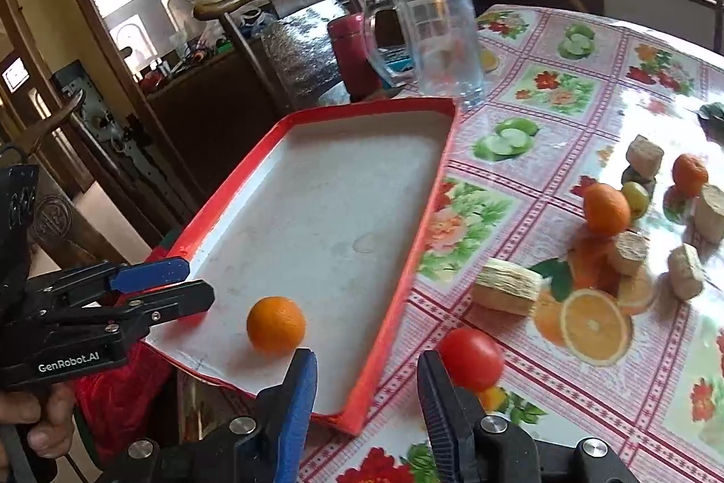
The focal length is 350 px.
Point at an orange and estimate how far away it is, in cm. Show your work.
Position in the image: (277, 322)
Opposite edges: (276, 296), (276, 354)
Span in pixels = 354 − 296 = 58 px
Physical span ≈ 3.4 cm
Distance = focal length × physical span / span in pixels = 350 × 3.4 / 58 = 20.5 cm
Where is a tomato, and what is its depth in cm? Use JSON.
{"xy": [473, 360], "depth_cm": 14.9}
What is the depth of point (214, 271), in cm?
28.1
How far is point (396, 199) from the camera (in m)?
0.270
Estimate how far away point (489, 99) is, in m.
0.344
